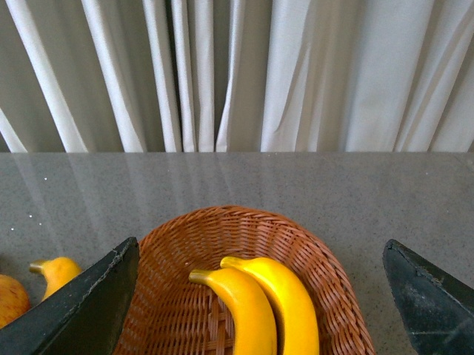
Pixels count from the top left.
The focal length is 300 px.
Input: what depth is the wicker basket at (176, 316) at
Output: 321 millimeters.
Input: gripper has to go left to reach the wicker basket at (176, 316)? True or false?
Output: True.
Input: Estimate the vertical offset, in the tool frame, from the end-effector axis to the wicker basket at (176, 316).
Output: Down: 219 millimeters.
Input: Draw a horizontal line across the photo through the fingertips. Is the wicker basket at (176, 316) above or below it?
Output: Below.
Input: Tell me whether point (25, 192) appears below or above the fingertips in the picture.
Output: Above.
